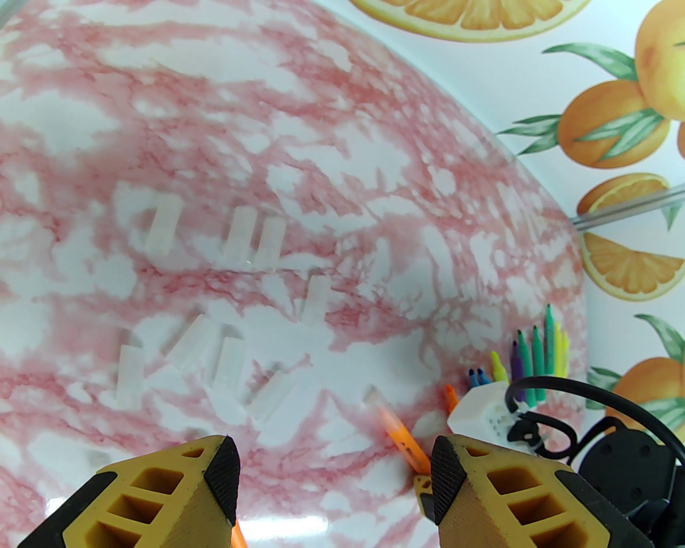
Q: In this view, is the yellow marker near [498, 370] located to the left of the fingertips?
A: No
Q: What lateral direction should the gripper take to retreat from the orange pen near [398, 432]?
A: left
